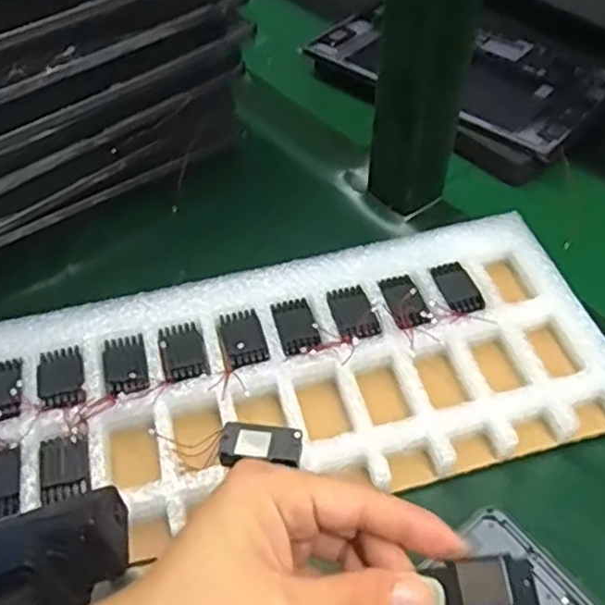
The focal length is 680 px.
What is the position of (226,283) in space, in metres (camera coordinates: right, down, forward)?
(-0.048, -0.012, 0.430)

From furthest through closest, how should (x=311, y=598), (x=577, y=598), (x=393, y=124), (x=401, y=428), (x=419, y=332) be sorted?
(x=393, y=124)
(x=419, y=332)
(x=401, y=428)
(x=577, y=598)
(x=311, y=598)

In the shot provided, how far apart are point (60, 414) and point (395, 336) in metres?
0.193

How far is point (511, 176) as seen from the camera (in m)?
0.523

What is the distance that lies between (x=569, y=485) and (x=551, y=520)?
2.3 centimetres

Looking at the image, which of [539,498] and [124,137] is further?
[124,137]

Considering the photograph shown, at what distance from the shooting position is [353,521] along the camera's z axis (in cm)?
24.5

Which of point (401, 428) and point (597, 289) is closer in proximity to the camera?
point (401, 428)

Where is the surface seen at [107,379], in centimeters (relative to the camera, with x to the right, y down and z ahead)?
(-11.1, 4.4, 39.0)

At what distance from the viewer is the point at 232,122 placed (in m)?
0.521

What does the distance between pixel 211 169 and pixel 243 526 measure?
13.87 inches

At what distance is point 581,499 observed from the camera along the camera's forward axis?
0.367 m

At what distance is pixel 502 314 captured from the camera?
16.16 inches

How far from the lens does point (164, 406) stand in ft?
1.230

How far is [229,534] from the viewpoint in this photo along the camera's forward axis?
0.237m

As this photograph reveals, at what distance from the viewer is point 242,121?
52.7 centimetres

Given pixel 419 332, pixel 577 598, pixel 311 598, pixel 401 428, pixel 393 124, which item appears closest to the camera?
pixel 311 598

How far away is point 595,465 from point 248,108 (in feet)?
1.129

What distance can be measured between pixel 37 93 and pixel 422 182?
0.845 feet

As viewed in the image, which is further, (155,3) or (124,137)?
(124,137)

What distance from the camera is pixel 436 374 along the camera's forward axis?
418mm

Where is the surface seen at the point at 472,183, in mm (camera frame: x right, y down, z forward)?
(129, -90, 515)

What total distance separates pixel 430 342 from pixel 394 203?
0.122m
